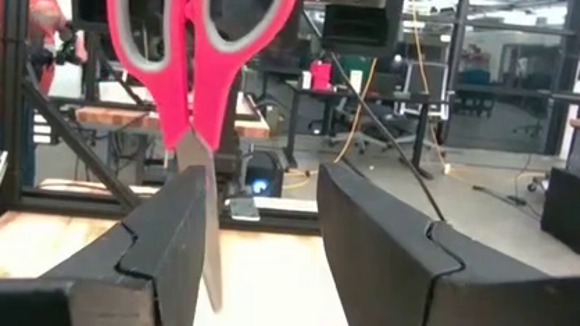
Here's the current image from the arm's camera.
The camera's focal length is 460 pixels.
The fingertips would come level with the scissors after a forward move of 3 inches.
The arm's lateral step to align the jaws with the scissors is 1 inch left.
